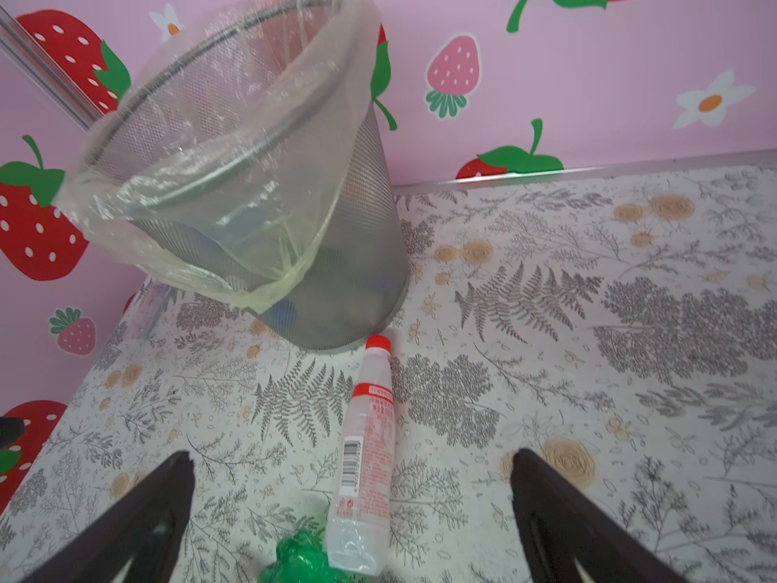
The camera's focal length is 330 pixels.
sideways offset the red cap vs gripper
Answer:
Roughly 0.031 metres right for the red cap.
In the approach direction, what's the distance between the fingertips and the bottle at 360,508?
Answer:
About 0.103 metres, forward only.
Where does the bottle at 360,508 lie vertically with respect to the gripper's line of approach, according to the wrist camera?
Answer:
0.192 metres down relative to the gripper axis.
